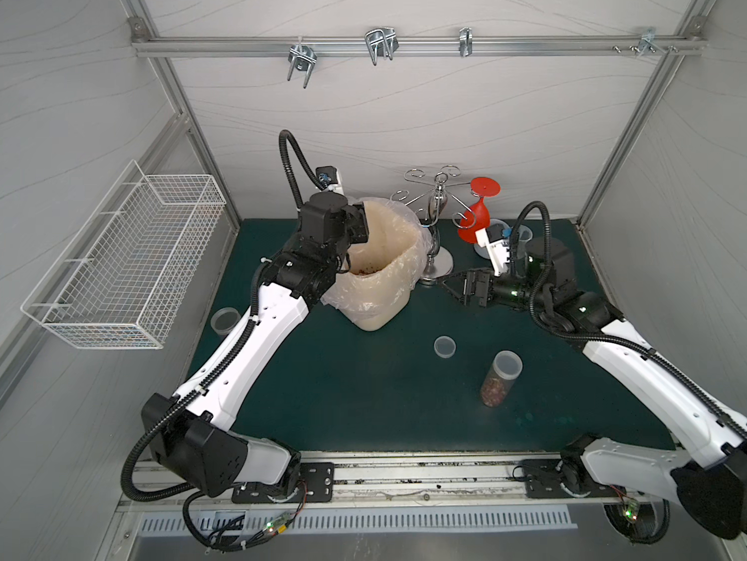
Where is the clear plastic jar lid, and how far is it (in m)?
(444, 347), 0.947 m
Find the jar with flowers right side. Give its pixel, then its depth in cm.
(507, 365), 74.1 cm
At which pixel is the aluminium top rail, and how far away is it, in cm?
(141, 46), 79.0 cm
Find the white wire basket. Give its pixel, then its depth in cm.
(125, 278), 69.8 cm
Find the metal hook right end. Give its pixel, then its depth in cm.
(648, 38), 78.0 cm
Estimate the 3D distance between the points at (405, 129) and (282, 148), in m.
0.590
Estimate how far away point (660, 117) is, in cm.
92.9
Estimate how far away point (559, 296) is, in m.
0.562
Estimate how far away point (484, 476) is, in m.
0.769
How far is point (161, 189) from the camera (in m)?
0.801
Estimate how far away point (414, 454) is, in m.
0.798
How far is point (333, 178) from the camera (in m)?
0.617
